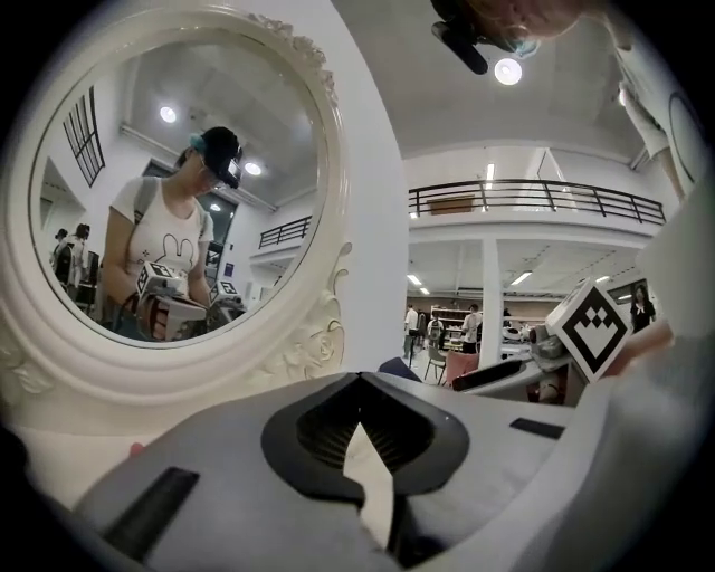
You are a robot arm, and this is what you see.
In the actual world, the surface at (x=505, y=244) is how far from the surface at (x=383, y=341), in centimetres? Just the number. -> 320.5
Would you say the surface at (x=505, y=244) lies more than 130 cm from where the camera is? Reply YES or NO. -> YES
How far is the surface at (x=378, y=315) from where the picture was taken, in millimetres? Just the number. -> 626
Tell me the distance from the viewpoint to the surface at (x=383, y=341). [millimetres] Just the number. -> 697
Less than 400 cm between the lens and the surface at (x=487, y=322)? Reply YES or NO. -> YES
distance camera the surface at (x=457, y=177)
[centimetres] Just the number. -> 348.3
